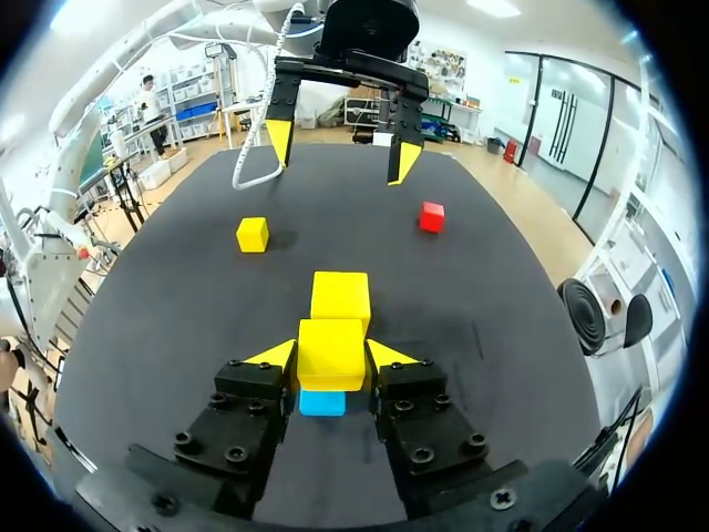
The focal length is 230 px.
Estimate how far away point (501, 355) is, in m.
0.175
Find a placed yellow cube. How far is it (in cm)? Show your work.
Position in the image: (340, 293)
Endpoints: (312, 301), (369, 304)
Size in pixels = sqrt((369 - 312)^2 + (304 - 301)^2) = 57 px
Real size: about 2.9 cm
Depth = focal length * real size / size in pixels = 230 * 2.9 / 57 = 11.7 cm
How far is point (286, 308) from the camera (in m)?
0.217
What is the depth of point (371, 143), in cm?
265.6
